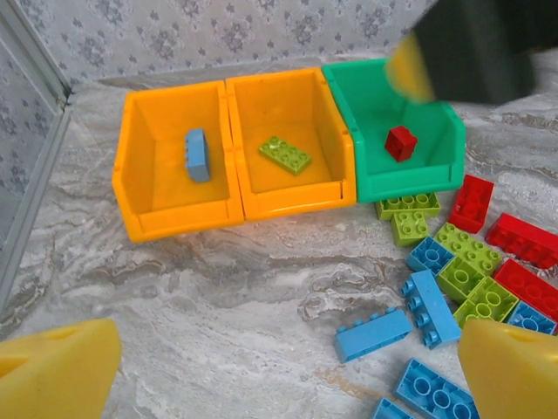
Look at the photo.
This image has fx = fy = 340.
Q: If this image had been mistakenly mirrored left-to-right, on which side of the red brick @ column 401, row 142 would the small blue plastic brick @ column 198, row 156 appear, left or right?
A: right
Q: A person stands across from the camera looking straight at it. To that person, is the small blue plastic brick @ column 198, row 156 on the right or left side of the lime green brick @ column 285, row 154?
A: right
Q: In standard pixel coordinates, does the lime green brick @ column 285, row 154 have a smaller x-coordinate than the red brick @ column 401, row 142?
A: yes
